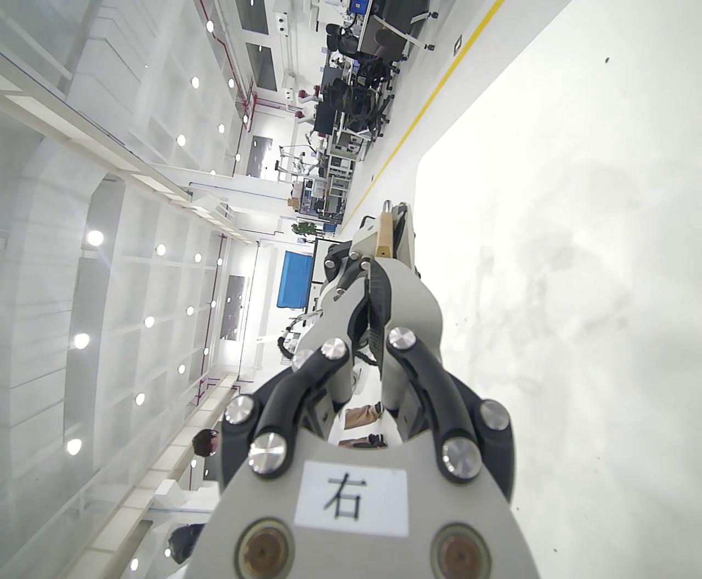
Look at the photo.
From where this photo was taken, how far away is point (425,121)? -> 253.4 centimetres
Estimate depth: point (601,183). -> 20.3 centimetres
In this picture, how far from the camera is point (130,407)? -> 398.3 centimetres
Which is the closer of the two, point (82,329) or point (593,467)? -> Point (593,467)
